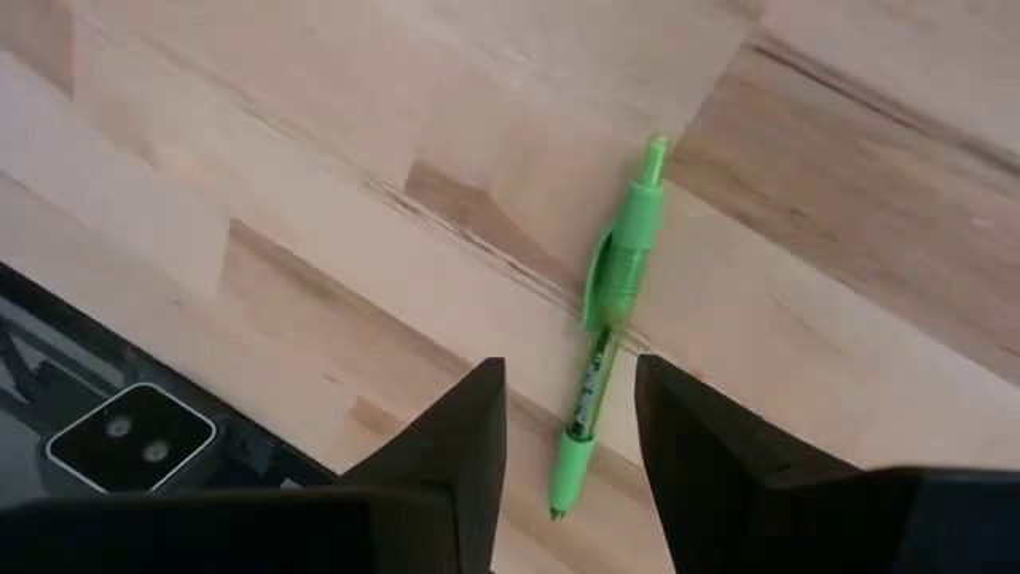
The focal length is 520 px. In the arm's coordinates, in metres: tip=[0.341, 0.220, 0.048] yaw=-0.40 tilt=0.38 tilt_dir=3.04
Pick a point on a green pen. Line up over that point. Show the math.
Green pen: pixel (606, 359)
Going straight down, the gripper lands at: (615, 287)
Gap right in the image ≈ -0.001 m
Gap up in the image ≈ -0.025 m
Image right, in the arm's axes = (cos(yaw), sin(yaw)) = (cos(-0.40), sin(-0.40)) = (0.921, -0.389)
Image up, in the arm's axes = (-sin(yaw), cos(yaw)) = (0.389, 0.921)
Move = gap right · image right + gap up · image up = -0.001 · (0.921, -0.389) + (-0.025) · (0.389, 0.921) = (-0.011, -0.023) m
New position = tip + move = (0.341, 0.220) + (-0.011, -0.023) = (0.330, 0.197) m
Distance to move = √((-0.011)² + (-0.023)²) = 0.025 m
Lined up before moving (within 0.02 m)? 0.025 ≥ 0.02, so no
